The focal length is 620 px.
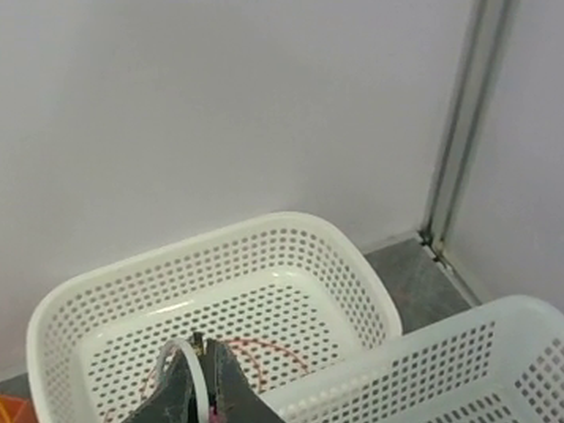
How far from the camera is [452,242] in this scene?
32.44 inches

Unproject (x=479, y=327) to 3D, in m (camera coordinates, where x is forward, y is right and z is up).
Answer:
(0.589, 0.183, -0.109)

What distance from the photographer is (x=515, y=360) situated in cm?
62.2

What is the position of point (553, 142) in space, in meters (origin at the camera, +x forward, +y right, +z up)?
(0.618, 0.253, 0.063)

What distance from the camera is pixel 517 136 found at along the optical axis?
66.1cm

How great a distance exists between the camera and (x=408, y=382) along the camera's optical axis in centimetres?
59.0

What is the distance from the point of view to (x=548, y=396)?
599mm

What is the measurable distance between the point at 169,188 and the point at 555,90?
14.65 inches

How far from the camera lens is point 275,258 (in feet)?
2.45

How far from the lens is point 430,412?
2.036ft

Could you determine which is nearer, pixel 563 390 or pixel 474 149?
pixel 563 390

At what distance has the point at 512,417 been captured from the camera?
62.2cm

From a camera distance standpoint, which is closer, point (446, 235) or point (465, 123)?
point (465, 123)

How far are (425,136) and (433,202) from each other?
106 mm

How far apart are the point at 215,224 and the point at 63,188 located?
18.2 centimetres

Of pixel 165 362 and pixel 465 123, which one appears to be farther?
pixel 465 123

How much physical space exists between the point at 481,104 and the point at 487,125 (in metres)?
0.02
